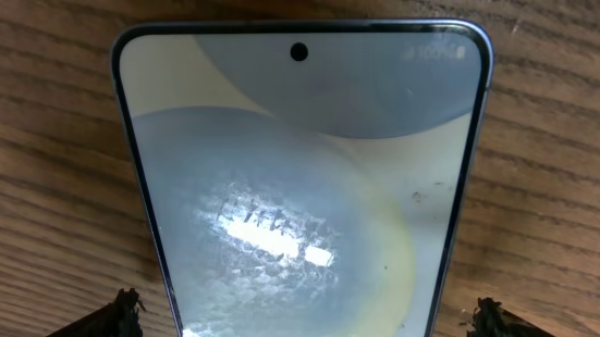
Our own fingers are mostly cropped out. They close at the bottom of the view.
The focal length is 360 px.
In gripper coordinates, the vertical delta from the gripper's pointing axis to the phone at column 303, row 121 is 2.1 inches up.
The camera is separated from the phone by 3.0 inches.
